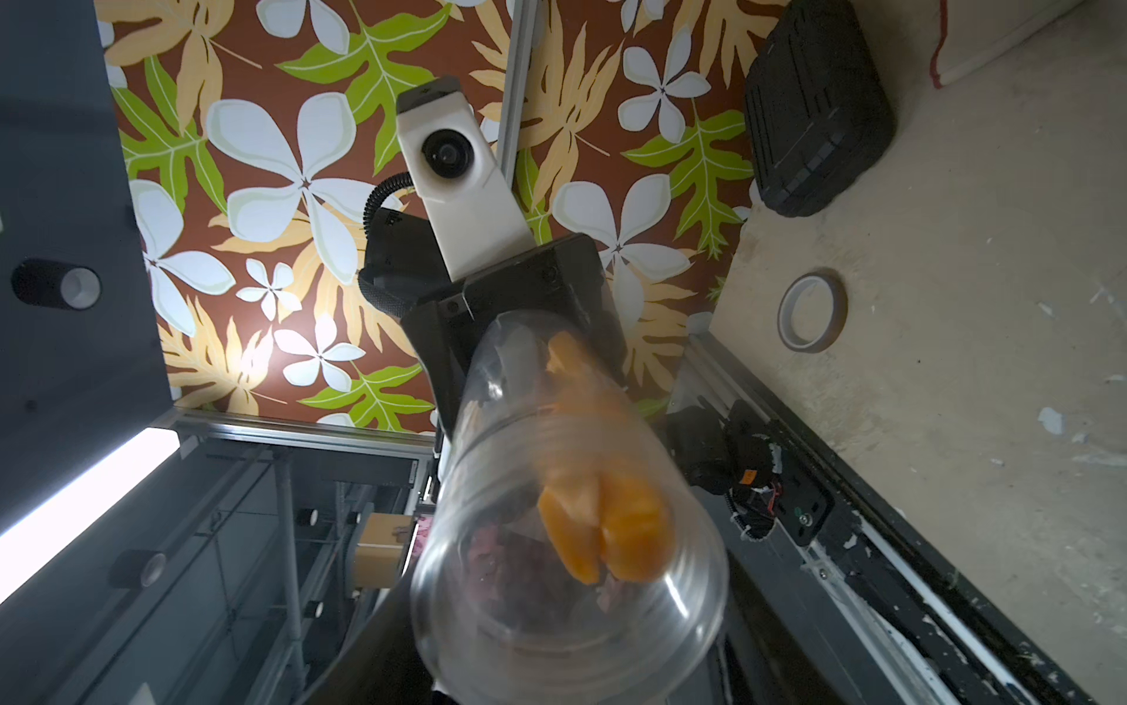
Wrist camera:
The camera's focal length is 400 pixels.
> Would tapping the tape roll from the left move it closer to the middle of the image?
no
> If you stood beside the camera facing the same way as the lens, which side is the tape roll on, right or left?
right
